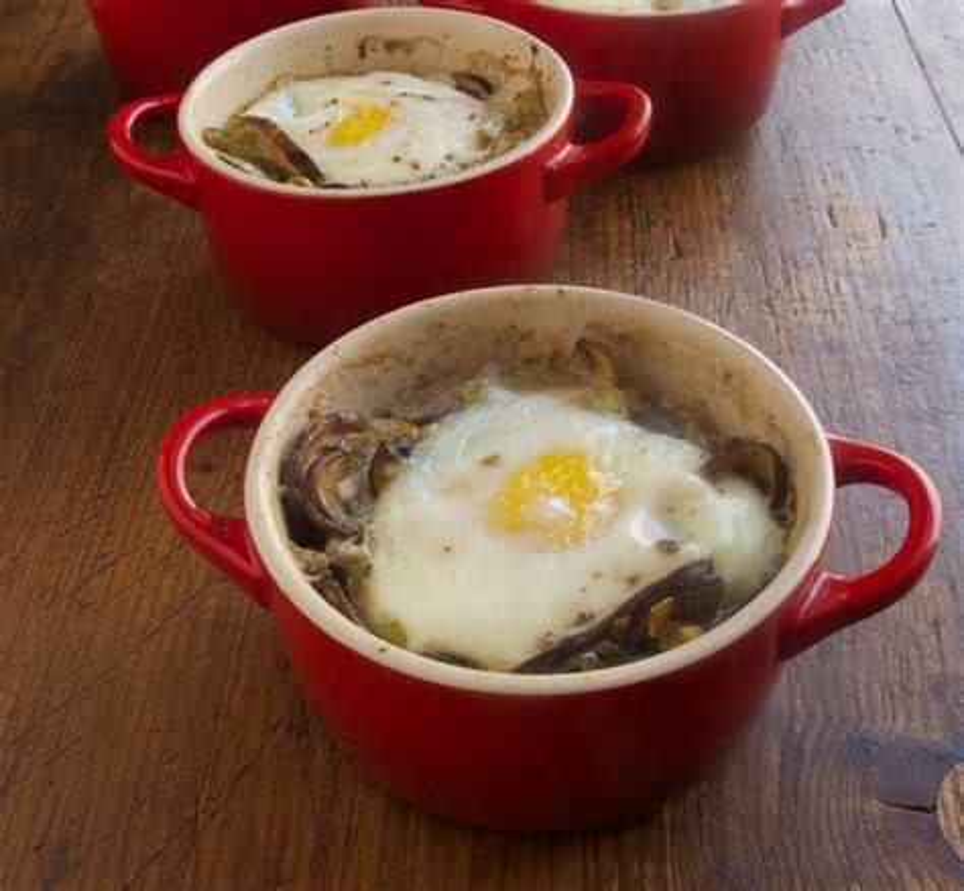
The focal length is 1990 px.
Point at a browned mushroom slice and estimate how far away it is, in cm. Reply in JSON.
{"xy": [631, 623], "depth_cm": 35.3}
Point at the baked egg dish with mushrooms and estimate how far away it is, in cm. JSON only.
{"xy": [533, 519], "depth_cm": 37.1}
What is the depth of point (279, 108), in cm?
50.9
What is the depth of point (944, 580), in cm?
41.8
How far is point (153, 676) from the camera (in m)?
0.41
